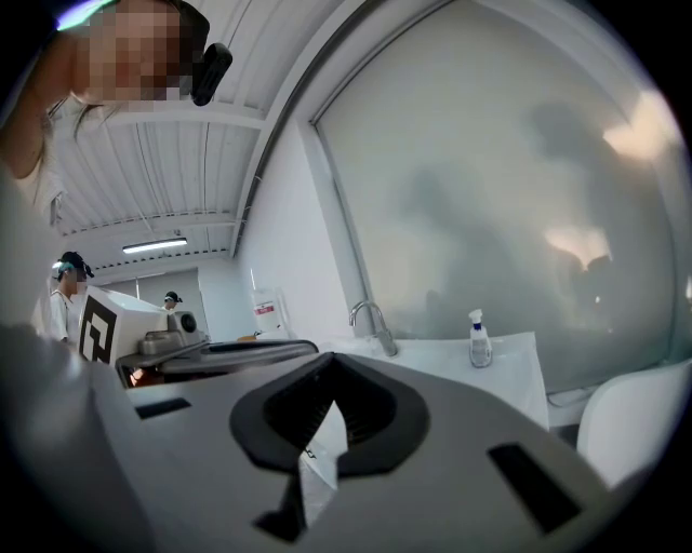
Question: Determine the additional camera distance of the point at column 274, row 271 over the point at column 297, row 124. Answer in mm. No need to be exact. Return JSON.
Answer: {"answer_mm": 707}

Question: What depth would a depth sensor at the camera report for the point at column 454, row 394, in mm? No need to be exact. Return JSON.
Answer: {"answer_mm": 54}

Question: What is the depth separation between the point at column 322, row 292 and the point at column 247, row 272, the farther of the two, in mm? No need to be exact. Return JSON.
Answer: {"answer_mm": 2014}

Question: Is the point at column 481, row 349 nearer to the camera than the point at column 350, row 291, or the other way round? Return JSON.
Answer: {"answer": "point at column 481, row 349"}

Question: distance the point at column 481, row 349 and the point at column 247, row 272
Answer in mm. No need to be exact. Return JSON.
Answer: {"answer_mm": 3606}

